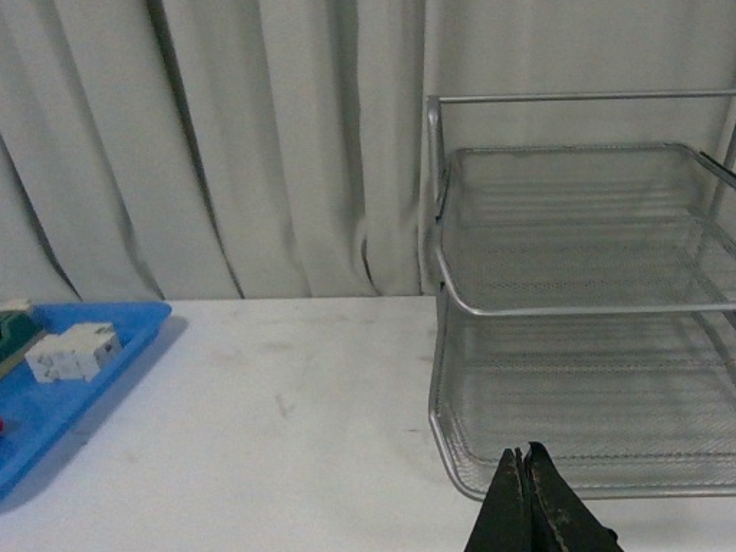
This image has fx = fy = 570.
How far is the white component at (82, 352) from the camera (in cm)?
57.6
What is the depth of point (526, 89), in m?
0.595
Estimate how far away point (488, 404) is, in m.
0.551
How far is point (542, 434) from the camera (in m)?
0.510
